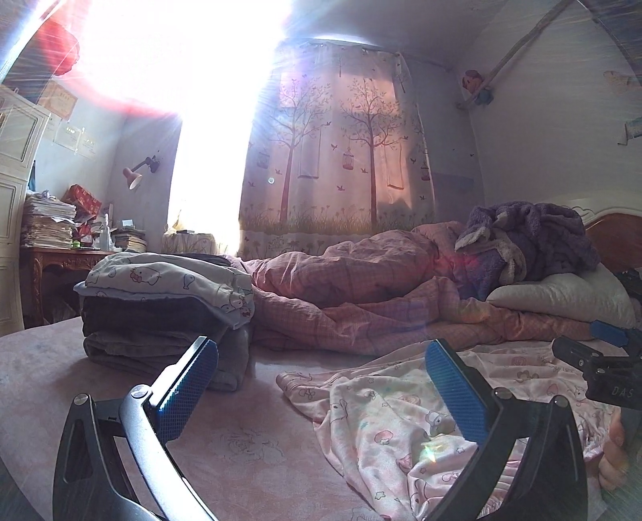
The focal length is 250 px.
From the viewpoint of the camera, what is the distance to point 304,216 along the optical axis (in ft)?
4.721

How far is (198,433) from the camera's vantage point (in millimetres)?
206

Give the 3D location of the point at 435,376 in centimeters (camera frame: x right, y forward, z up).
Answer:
(5.3, 9.6, -5.0)

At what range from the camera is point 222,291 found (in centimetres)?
37.3

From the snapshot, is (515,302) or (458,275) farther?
(458,275)

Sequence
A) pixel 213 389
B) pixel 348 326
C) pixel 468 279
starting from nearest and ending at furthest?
1. pixel 213 389
2. pixel 348 326
3. pixel 468 279

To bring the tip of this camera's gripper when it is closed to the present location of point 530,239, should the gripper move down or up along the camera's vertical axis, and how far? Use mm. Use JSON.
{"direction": "up", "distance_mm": 115}

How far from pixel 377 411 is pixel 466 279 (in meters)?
0.574

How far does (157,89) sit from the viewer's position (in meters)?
1.371

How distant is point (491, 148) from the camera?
1.359m

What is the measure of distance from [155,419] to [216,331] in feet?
1.116

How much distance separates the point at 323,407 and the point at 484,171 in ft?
6.521

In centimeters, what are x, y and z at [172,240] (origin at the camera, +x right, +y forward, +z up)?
(-98.5, 143.1, 18.0)

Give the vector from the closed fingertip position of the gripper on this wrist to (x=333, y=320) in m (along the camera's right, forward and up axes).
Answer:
(0.029, 0.395, -0.080)

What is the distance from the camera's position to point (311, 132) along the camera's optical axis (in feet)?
4.695

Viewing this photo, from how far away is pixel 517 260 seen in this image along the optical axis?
1.723 ft

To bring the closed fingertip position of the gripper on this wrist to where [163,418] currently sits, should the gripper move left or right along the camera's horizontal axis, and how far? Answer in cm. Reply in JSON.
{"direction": "left", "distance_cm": 4.9}

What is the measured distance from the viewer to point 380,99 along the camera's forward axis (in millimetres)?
1479

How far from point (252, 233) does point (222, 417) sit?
125.7 cm

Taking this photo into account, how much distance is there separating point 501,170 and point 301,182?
4.690ft

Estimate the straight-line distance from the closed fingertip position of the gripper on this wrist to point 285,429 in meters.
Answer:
0.196

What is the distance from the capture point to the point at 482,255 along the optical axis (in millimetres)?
588

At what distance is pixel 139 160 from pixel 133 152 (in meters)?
0.126

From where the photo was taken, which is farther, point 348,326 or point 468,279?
point 468,279

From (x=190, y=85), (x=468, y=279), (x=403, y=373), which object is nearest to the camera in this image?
(x=403, y=373)

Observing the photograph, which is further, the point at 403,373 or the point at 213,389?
the point at 403,373

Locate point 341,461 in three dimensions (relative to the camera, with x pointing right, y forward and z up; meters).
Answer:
(0.020, 0.177, -0.180)
